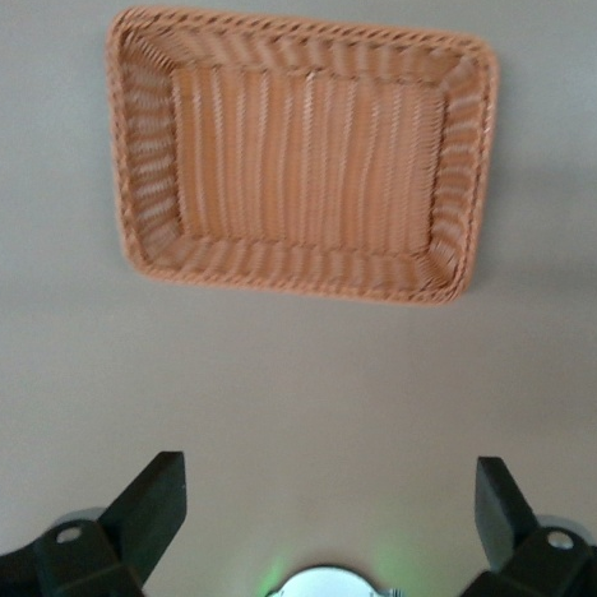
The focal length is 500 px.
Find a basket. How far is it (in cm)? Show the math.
Location: (302, 156)
Opposite edges: (114, 139), (486, 172)
Apparent size = sqrt((486 - 114)**2 + (172 - 139)**2) = 373 px
Actual size ~ 34.3 cm
Depth = focal length * actual size / apparent size = 500 * 34.3 / 373 = 46.0 cm
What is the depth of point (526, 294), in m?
0.551
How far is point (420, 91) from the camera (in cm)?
48.2
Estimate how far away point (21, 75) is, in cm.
49.0
